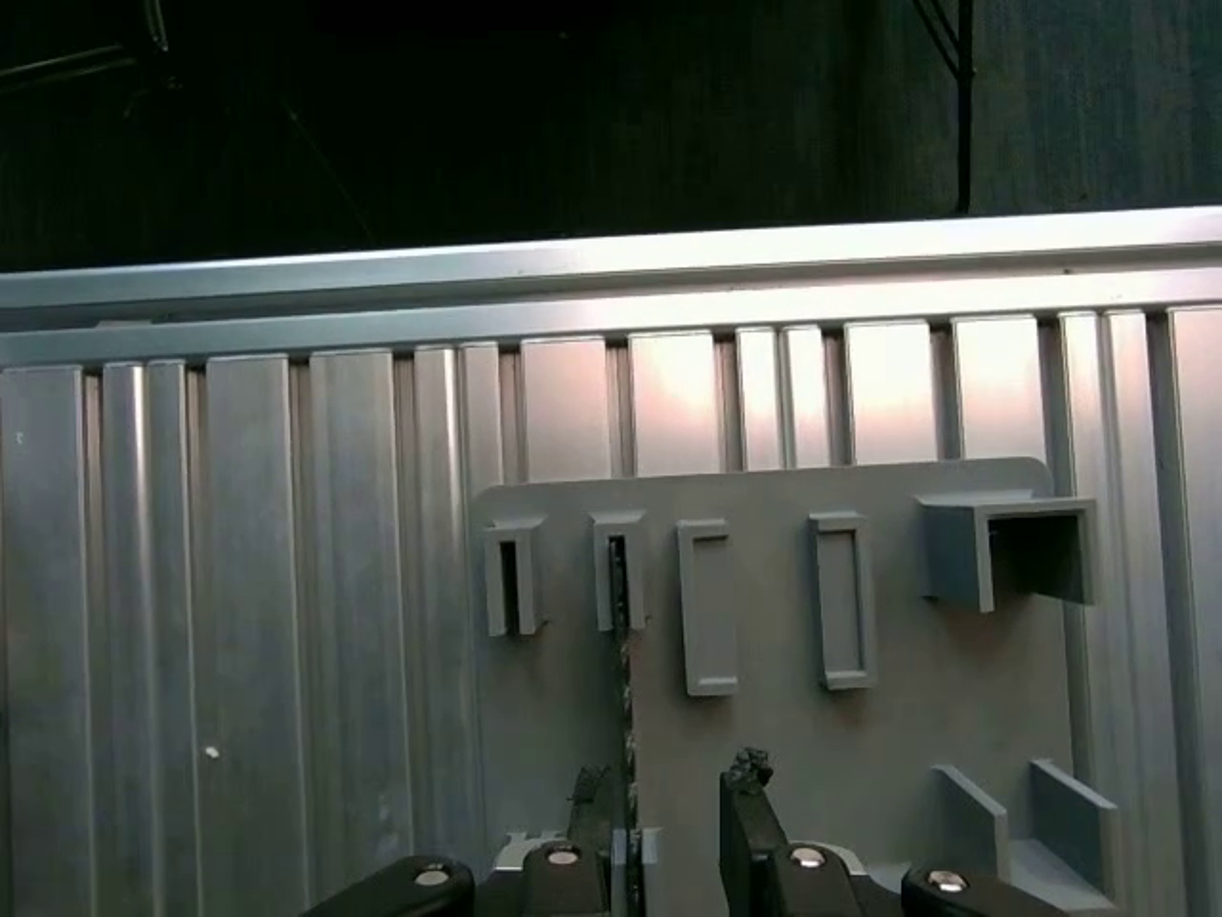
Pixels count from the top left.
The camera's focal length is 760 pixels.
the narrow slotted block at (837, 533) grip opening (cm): 2.0
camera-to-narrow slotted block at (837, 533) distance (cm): 26.0
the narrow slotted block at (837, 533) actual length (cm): 5.9
